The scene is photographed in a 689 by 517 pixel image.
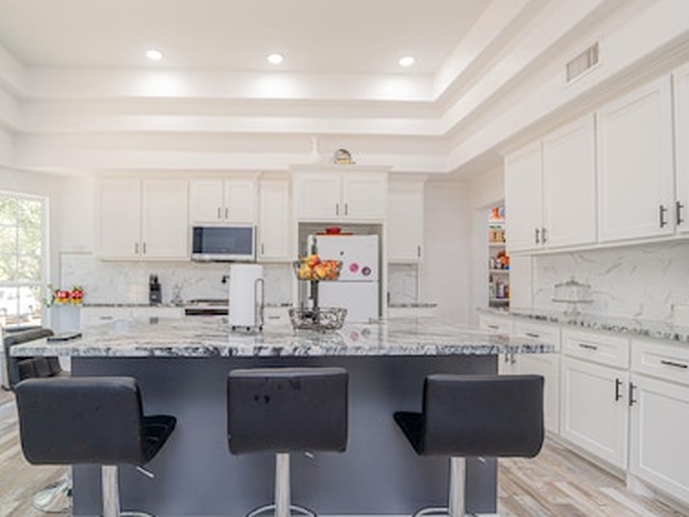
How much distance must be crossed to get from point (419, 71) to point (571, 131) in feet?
5.57

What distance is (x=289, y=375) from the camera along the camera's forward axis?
4.66ft

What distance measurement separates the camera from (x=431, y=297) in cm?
552

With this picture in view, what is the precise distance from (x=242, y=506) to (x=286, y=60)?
12.3 ft

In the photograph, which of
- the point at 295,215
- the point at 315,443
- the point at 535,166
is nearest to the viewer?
the point at 315,443

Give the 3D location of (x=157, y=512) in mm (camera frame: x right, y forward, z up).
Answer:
(-850, 1862, -1143)

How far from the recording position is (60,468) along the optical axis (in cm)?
257

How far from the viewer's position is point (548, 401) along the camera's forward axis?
135 inches

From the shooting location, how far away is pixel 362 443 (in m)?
2.02

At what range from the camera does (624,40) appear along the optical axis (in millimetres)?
2836

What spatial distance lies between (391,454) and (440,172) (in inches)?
147

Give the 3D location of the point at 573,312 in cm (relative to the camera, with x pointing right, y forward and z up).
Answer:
(178, 377, -44)

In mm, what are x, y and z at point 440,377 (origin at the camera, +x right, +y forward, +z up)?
(313, 1542, -408)

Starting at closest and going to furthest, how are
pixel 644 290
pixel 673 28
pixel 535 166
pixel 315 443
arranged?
pixel 315 443 → pixel 673 28 → pixel 644 290 → pixel 535 166

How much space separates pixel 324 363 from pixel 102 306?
12.2ft

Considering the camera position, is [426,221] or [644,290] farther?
[426,221]

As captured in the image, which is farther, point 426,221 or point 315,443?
point 426,221

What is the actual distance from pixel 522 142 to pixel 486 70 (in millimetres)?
695

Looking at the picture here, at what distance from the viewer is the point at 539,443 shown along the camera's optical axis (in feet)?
5.28

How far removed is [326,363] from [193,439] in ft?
2.25

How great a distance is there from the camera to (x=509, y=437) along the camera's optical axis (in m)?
1.57

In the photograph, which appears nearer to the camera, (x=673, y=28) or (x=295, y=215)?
(x=673, y=28)

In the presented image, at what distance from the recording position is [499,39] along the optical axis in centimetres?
359
